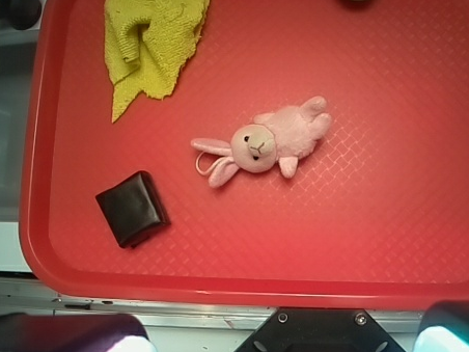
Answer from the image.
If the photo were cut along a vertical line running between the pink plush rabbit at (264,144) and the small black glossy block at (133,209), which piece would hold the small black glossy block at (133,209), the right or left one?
left
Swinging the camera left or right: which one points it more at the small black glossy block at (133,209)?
left
